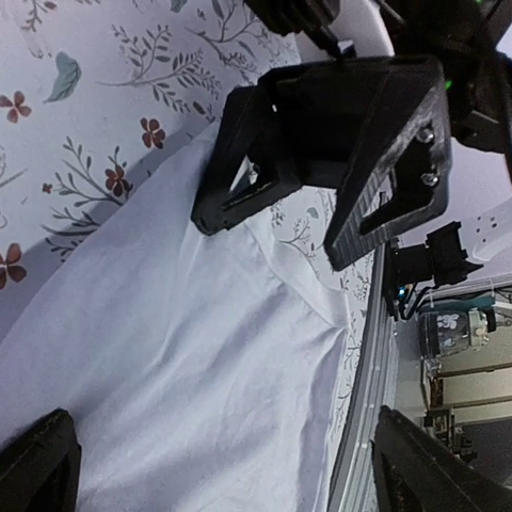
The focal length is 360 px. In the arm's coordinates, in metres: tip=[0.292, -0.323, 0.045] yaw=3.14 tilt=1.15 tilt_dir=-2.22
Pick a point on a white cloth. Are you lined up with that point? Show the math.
White cloth: at (188, 347)
Going straight down, the gripper lands at: (132, 421)
Gap right in the picture: about 0.028 m
Gap up in the picture: about 0.030 m
Picture right, in the arm's axes = (cos(yaw), sin(yaw)) = (cos(3.14), sin(3.14)) = (-1.000, 0.002)
Picture up, in the arm's axes = (-sin(yaw), cos(yaw)) = (-0.002, -1.000)
Move = gap right * picture right + gap up * picture up = 0.028 * (-1.000, 0.002) + 0.030 * (-0.002, -1.000) = (-0.028, -0.030) m
New position = tip + move = (0.292, -0.323) + (-0.028, -0.030) = (0.264, -0.353) m
Distance to move = sqrt((-0.028)^2 + (-0.030)^2) = 0.041 m
Lined up (within 0.02 m)? 0.041 >= 0.02, so no
